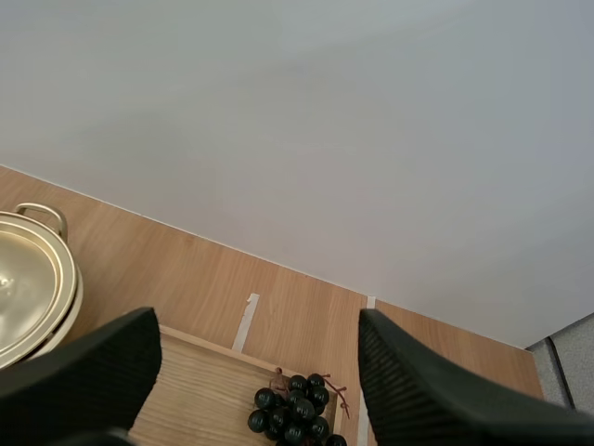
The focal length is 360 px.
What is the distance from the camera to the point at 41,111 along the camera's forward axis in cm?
41.2

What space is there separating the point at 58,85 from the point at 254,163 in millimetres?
225

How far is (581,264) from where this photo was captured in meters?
0.41

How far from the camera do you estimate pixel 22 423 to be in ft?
0.20

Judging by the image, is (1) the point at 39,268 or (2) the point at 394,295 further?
(2) the point at 394,295

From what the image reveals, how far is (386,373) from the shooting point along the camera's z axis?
87 millimetres

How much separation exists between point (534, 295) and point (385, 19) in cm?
39.3

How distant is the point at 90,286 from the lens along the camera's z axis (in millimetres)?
424

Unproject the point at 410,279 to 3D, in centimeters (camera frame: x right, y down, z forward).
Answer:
(15.1, 7.1, 48.9)

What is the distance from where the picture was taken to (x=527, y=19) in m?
0.26

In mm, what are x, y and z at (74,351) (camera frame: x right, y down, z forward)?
(-50, 28, 79)

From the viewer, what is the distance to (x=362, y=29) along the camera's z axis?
28.5cm

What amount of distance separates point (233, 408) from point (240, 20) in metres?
0.37

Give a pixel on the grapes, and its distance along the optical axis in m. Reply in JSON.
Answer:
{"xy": [297, 409], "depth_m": 0.338}

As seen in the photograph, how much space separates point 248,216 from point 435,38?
0.943ft

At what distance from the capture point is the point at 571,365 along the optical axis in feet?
1.59

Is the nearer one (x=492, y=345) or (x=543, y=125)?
(x=543, y=125)

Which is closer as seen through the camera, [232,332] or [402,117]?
[402,117]
